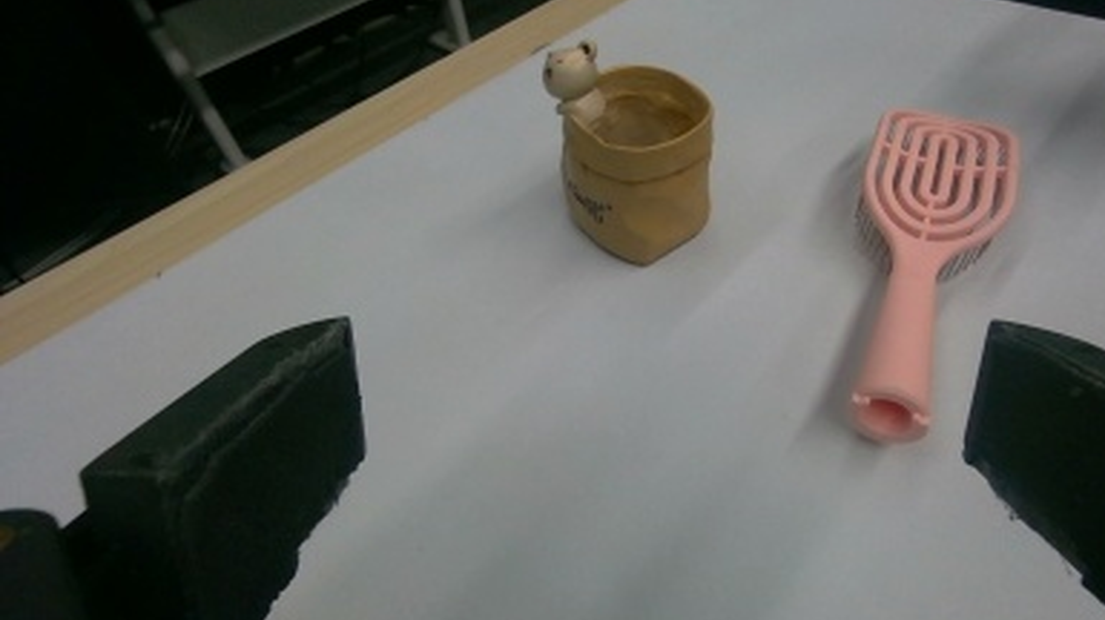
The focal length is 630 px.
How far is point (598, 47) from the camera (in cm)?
50.9
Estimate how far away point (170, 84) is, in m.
1.44
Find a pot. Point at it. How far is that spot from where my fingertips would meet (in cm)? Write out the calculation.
Where the fingertips would meet: pixel (661, 339), depth: about 11.4 cm
Pot: pixel (641, 162), depth: about 28.8 cm
Ahead = object depth - fingertip depth = 28.8 - 11.4 = 17.4 cm
Right of the fingertips: about 0.5 cm
Down from the fingertips: about -7.0 cm
Total distance = sqrt(ahead^2 + right^2 + down^2) = sqrt(17.4^2 + 0.5^2 + (-7.0)^2) = 18.8 cm
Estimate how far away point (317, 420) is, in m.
0.07
